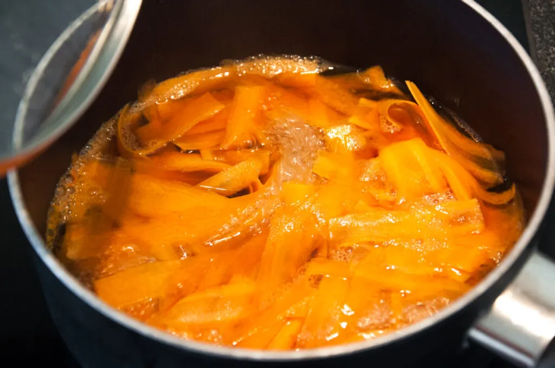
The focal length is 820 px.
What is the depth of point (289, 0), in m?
0.31
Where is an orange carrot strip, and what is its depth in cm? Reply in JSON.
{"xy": [181, 119], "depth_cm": 31.1}
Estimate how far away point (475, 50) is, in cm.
28.8
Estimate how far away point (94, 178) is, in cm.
29.2
